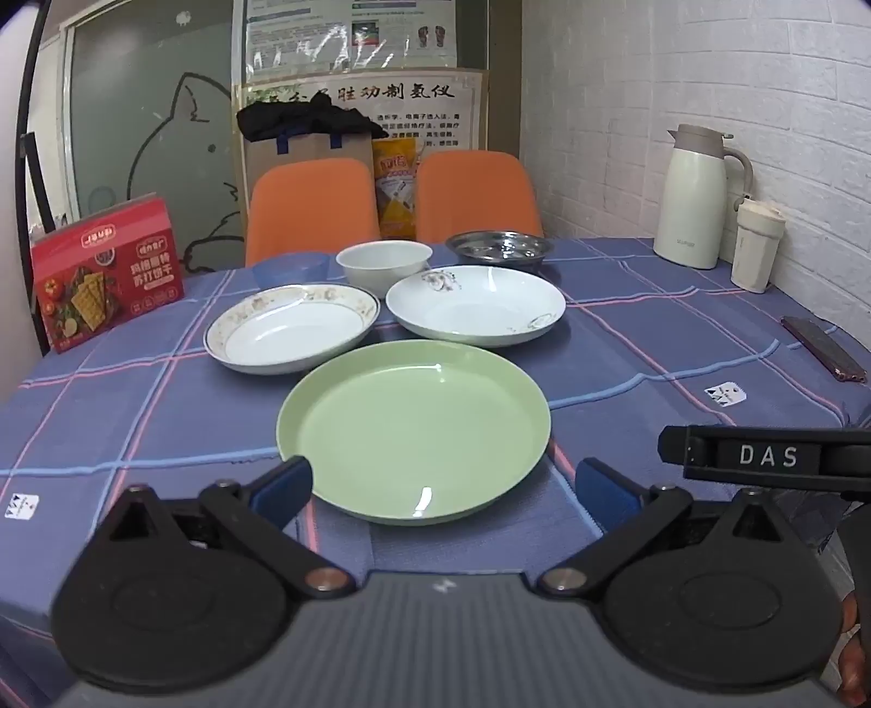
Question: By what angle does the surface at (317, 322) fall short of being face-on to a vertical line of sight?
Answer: 7°

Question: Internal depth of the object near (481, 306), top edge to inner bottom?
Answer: 26 millimeters

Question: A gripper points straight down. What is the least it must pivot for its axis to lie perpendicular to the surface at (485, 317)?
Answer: 1°

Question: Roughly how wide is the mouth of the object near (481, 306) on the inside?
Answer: 166 millimeters

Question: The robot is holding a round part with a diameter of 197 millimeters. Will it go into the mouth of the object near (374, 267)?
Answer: Nope

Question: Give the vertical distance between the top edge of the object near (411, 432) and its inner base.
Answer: 16 millimeters

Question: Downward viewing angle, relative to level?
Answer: 31°

